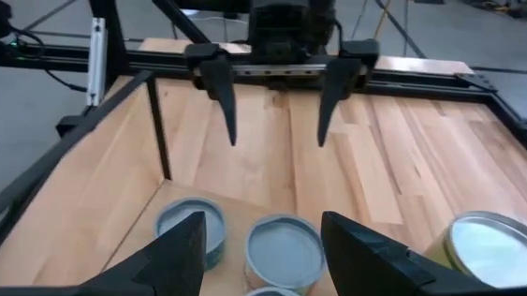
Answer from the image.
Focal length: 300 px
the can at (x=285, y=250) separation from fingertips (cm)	13.4
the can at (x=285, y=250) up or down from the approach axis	down
